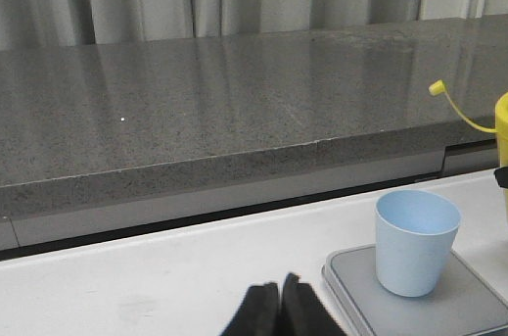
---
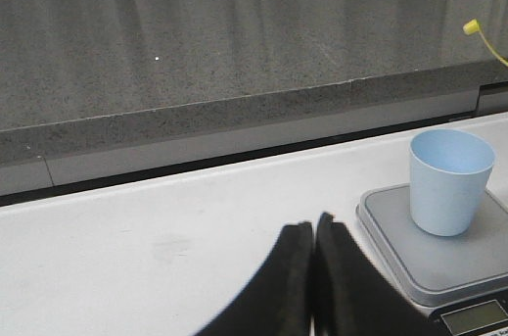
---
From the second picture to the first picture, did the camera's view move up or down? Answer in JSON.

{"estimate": "up"}

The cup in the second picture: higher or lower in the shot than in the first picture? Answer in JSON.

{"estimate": "higher"}

